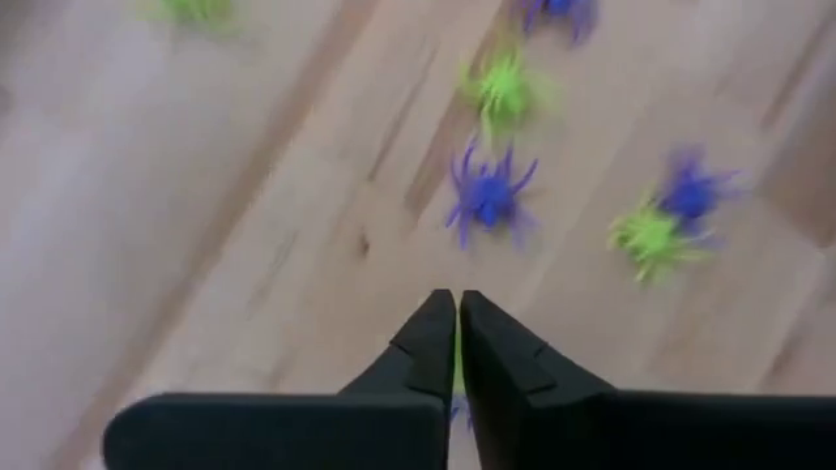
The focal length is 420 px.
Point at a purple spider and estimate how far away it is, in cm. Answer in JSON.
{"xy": [486, 206], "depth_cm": 13.1}
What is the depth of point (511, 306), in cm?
13.4
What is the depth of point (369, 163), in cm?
12.6
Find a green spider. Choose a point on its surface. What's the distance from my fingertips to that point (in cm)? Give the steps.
Where the fingertips would meet: pixel (459, 312), depth: about 11.0 cm
Green spider: pixel (645, 235), depth: about 14.0 cm
Ahead = object depth - fingertip depth = 14.0 - 11.0 = 3.0 cm
Right of the fingertips: about 6.5 cm
Down from the fingertips: about -2.0 cm
Distance = sqrt(ahead^2 + right^2 + down^2) = sqrt(3.0^2 + 6.5^2 + (-2.0)^2) = 7.4 cm
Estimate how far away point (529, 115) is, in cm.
13.3
